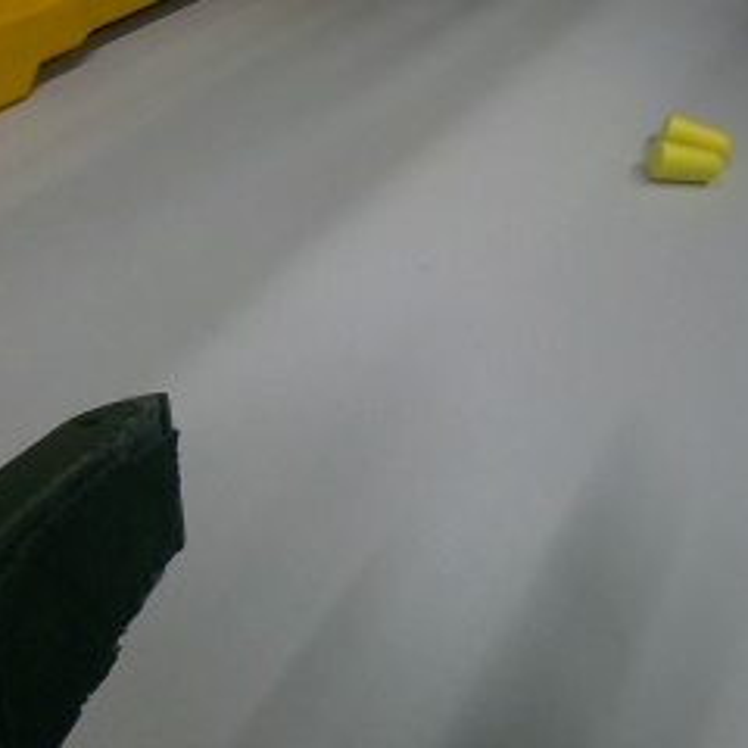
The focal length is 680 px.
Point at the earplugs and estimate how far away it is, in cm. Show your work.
Pixel: (687, 148)
Edge pixels: (653, 142), (720, 168)
Size in pixels = sqrt((720 - 653)^2 + (168 - 142)^2) = 72 px
Actual size: about 2.4 cm
Depth = focal length * actual size / size in pixels = 680 * 2.4 / 72 = 22.7 cm
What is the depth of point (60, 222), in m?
0.18
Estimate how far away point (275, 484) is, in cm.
14.4
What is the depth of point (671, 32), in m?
0.30
